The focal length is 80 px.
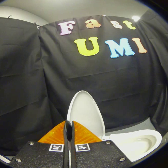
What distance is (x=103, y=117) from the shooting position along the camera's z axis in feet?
3.51

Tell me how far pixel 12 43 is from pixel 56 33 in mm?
751

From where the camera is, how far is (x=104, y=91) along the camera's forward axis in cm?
107.1

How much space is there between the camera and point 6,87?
1.697 feet

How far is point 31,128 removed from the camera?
63.9 centimetres

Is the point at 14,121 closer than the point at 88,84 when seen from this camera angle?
Yes

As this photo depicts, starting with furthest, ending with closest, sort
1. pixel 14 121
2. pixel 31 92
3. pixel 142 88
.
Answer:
1. pixel 142 88
2. pixel 31 92
3. pixel 14 121

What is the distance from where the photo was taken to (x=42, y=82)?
39.04 inches

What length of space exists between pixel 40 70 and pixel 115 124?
1.37 metres

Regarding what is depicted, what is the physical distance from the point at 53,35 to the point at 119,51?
1043 millimetres

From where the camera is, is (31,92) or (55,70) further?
(55,70)

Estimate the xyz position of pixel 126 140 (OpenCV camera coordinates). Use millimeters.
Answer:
(273, 374, 351)

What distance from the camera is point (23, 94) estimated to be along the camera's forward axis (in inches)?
27.24

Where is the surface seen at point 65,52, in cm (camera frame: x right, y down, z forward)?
(-24.1, -51.2, 109.9)

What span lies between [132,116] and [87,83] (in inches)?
34.60

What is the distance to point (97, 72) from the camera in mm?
1087

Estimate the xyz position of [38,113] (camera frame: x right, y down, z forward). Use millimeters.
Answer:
(-510, 385, 801)

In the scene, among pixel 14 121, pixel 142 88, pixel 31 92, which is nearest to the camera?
pixel 14 121

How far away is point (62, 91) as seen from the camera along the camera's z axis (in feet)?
3.62

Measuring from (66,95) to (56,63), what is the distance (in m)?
0.52

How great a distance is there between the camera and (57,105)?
1118mm

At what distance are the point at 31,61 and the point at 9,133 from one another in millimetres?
960
